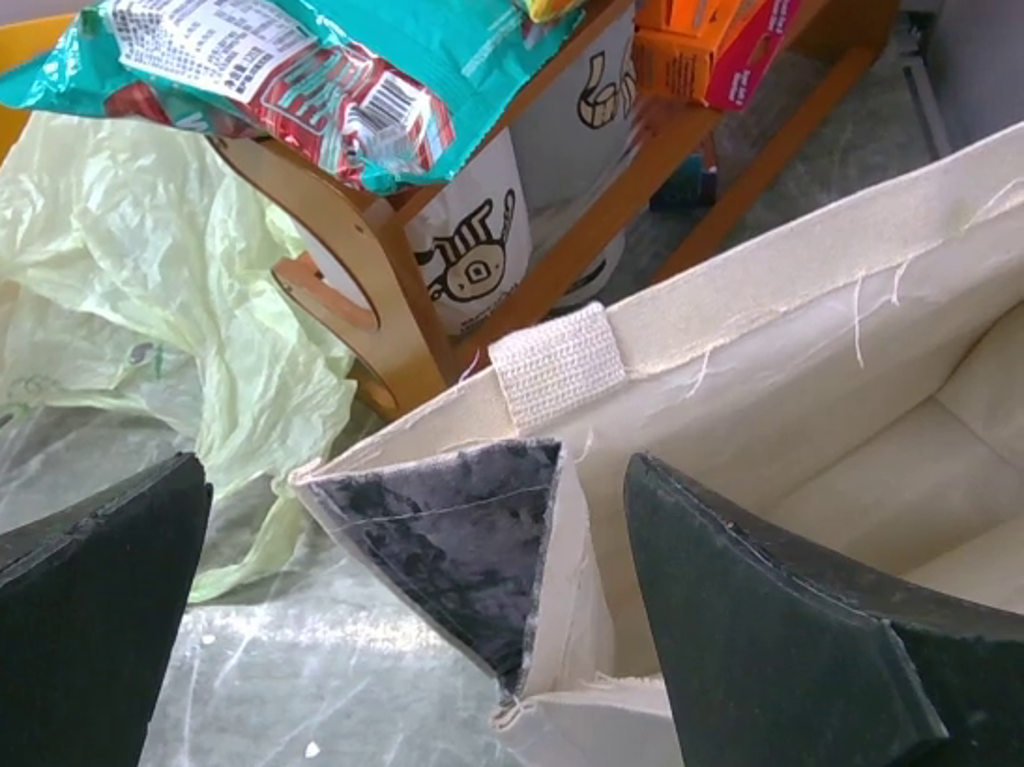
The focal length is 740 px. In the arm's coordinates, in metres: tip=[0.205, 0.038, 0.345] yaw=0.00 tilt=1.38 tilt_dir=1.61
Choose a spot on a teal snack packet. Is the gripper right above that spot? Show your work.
Teal snack packet: at (276, 49)
Where the gripper would land: (570, 676)
Gap right in the image ≈ -0.047 m
Gap up in the image ≈ 0.144 m
Image right, in the arm's axes = (cos(yaw), sin(yaw)) = (cos(0.00), sin(0.00)) = (1.000, 0.000)
Image up, in the arm's axes = (-sin(yaw), cos(yaw)) = (0.000, 1.000)
Move = gap right * image right + gap up * image up = -0.047 * (1.000, 0.000) + 0.144 * (0.000, 1.000) = (-0.047, 0.144) m
Goal = tip + move = (0.205, 0.038) + (-0.047, 0.144) = (0.158, 0.182) m
Length of the move = sqrt((-0.047)^2 + 0.144^2) = 0.151 m
Lined up (within 0.02 m)? 0.151 >= 0.02, so no
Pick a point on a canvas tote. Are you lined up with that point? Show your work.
Canvas tote: at (800, 330)
Where the gripper would land: (570, 676)
Gap right in the image ≈ 0.100 m
Gap up in the image ≈ 0.067 m
Image right, in the arm's axes = (cos(yaw), sin(yaw)) = (cos(0.00), sin(0.00)) = (1.000, 0.000)
Image up, in the arm's axes = (-sin(yaw), cos(yaw)) = (0.000, 1.000)
Move = gap right * image right + gap up * image up = 0.100 * (1.000, 0.000) + 0.067 * (0.000, 1.000) = (0.100, 0.067) m
Goal = tip + move = (0.205, 0.038) + (0.100, 0.067) = (0.305, 0.105) m
Length of the move = sqrt(0.100^2 + 0.067^2) = 0.120 m
Lined up (within 0.02 m)? 0.120 >= 0.02, so no
